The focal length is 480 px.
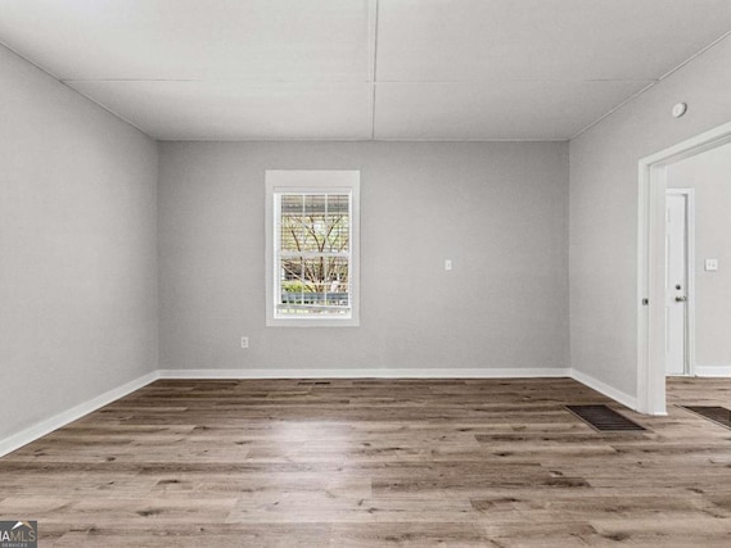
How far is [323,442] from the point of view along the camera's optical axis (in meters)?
3.31

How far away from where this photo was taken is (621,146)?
13.9ft

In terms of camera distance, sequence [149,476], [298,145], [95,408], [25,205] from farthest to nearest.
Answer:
[298,145]
[95,408]
[25,205]
[149,476]

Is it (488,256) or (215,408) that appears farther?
(488,256)

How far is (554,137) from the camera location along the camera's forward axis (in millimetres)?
5220

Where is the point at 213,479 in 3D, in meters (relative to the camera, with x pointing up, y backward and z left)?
(-1.17, -2.72, 0.86)

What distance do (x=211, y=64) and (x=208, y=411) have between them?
276cm

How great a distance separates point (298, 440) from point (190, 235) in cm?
294

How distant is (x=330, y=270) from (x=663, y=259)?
3193 millimetres

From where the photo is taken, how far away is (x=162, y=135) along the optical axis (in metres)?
5.10

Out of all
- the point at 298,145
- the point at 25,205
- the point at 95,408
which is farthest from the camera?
the point at 298,145

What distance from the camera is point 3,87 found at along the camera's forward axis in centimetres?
307

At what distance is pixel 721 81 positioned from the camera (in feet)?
9.95

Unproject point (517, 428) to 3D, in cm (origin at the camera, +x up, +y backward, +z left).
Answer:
(-116, -360, -114)

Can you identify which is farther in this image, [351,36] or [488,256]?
[488,256]

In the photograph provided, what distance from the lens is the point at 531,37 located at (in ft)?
9.85

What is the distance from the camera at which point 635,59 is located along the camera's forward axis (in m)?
3.31

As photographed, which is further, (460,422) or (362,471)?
(460,422)

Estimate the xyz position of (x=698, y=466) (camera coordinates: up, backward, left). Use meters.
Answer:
(-1.16, -2.87, -2.00)

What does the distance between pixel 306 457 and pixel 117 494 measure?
106 centimetres

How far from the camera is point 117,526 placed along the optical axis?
2207 mm

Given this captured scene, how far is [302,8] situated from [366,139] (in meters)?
2.63

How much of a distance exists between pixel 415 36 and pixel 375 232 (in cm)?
257
